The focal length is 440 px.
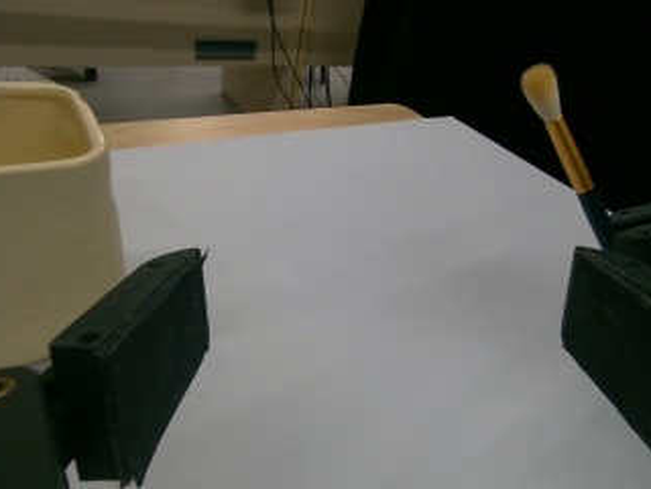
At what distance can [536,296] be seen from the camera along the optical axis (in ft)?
1.091

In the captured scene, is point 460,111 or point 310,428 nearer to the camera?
point 310,428

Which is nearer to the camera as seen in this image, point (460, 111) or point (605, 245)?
point (605, 245)

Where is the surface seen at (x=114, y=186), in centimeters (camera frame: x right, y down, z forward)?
(-16.4, -4.5, 35.0)

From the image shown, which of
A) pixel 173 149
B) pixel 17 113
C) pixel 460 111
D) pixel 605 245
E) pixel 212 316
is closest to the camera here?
pixel 605 245

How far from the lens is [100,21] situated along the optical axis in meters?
1.206

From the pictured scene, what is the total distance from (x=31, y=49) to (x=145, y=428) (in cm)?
142.0

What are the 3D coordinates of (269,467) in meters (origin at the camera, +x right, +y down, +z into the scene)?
(-0.025, 0.101, 0.200)

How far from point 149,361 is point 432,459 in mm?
185

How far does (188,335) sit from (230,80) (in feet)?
6.735

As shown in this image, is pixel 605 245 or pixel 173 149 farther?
pixel 173 149

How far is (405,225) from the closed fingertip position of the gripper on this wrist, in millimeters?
273

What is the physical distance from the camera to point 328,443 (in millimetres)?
213

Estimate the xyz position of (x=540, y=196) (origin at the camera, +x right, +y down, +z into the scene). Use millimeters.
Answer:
(234, -52, 473)

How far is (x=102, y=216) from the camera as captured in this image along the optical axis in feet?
0.622

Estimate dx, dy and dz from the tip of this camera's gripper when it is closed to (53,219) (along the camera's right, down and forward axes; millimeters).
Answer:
(-119, -18, 62)

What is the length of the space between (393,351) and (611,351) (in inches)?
7.53

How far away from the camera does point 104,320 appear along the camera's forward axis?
6.9cm

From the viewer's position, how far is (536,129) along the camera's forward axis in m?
1.243

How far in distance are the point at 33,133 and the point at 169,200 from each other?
128 millimetres

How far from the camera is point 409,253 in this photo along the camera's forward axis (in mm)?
348

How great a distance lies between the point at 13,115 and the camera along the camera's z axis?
214mm

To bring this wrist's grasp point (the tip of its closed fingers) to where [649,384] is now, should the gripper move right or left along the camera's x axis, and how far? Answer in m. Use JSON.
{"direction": "right", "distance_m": 0.041}

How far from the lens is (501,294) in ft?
1.077

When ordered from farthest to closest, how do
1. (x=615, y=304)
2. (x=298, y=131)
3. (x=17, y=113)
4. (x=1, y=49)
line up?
(x=1, y=49)
(x=298, y=131)
(x=17, y=113)
(x=615, y=304)

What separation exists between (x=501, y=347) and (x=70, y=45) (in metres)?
1.362

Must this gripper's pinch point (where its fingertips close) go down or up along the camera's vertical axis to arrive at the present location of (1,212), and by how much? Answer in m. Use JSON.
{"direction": "up", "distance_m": 0.019}
